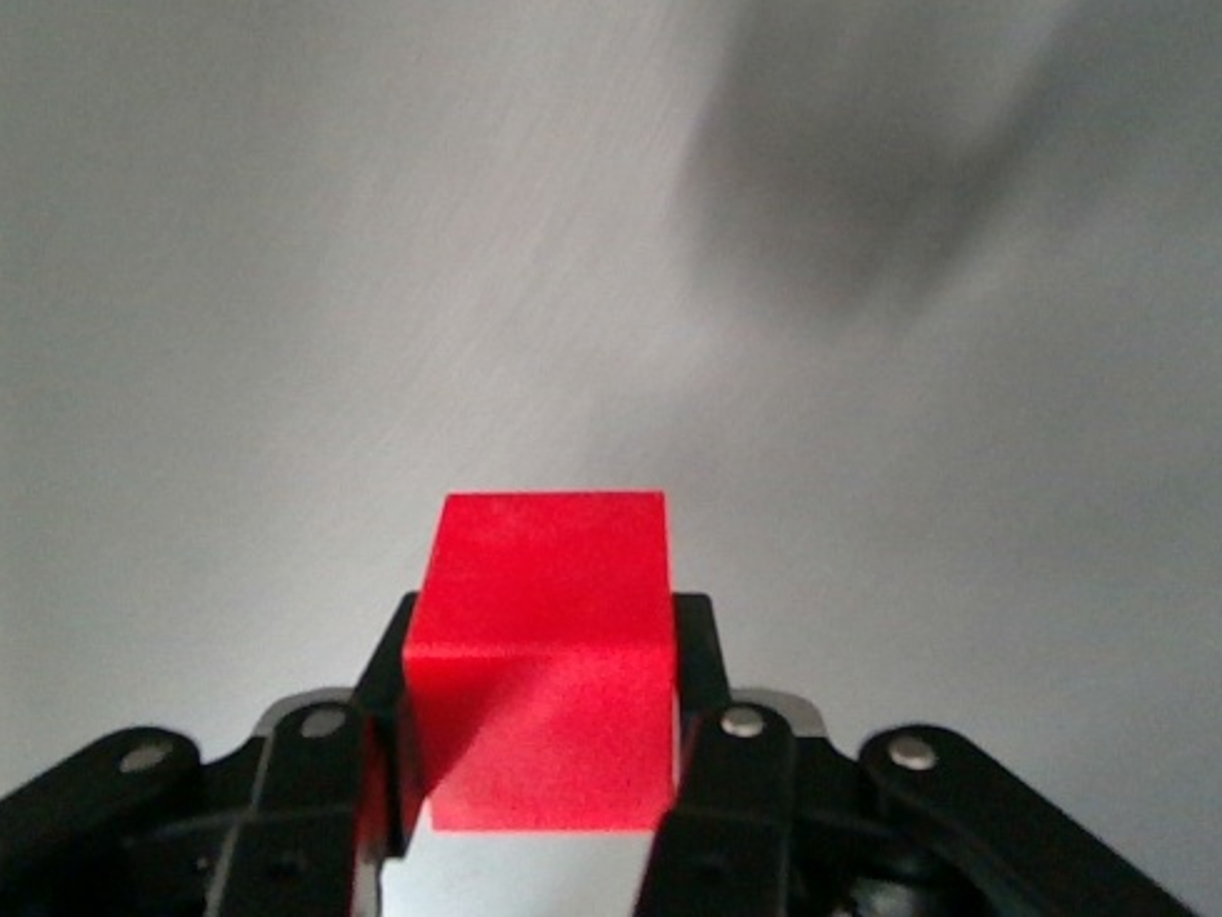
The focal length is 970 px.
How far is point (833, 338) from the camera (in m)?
0.20
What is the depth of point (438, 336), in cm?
22.5
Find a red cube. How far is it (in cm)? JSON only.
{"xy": [538, 648], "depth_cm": 12.3}
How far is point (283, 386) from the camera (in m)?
0.24
